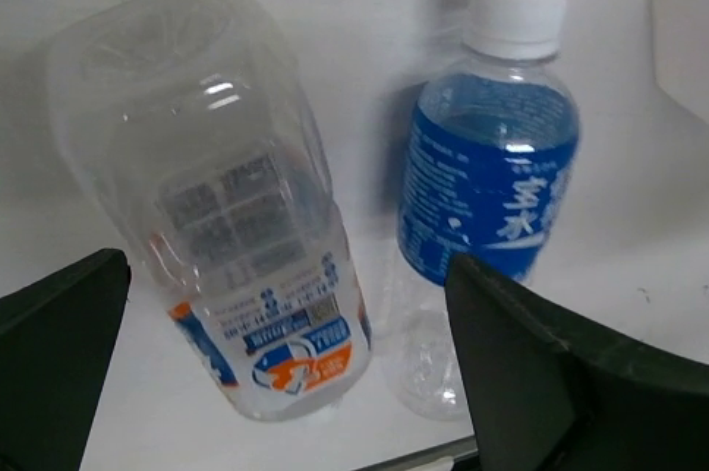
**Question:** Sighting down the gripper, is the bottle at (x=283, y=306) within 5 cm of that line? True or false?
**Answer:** True

